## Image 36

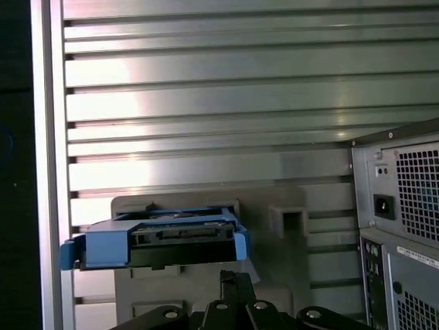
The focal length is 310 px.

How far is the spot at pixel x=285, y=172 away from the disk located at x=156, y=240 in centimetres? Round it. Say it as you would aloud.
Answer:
Twenty centimetres
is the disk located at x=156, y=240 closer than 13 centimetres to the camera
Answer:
No
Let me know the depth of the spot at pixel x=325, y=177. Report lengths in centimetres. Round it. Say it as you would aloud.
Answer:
Thirty-six centimetres
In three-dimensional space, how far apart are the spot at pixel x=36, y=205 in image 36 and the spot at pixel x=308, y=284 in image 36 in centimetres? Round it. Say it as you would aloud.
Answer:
One hundred twelve centimetres
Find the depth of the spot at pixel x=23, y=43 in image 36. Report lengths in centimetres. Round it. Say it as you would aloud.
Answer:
One hundred eighteen centimetres
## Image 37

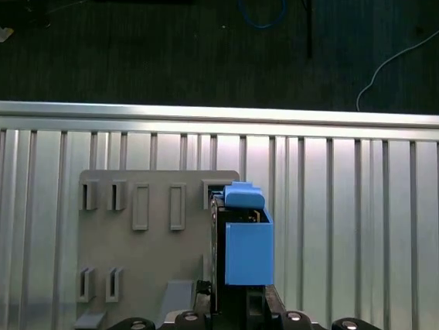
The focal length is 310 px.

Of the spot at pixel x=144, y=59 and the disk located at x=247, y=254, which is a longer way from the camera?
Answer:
The spot at pixel x=144, y=59
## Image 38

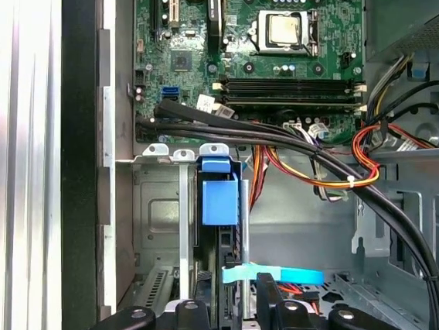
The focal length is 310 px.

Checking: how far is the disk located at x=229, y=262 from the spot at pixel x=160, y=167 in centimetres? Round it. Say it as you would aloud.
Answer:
Eighteen centimetres
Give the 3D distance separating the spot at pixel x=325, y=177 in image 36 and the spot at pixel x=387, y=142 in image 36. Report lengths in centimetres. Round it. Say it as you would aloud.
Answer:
Eight centimetres
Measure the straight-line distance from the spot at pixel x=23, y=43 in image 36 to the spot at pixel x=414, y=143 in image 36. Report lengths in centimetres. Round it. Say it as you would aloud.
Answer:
One hundred thirty-nine centimetres
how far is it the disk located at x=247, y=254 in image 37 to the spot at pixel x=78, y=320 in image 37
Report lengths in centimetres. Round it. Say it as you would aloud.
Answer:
Thirty-three centimetres
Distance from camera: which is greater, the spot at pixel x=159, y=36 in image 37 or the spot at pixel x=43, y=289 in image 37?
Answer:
The spot at pixel x=159, y=36 in image 37
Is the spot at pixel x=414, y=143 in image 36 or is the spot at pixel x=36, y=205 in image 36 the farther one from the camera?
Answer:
The spot at pixel x=36, y=205 in image 36
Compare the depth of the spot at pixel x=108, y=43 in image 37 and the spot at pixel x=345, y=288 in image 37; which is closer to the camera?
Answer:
The spot at pixel x=345, y=288 in image 37
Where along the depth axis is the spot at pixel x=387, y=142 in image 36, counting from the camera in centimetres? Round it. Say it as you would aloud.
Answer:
Thirty centimetres
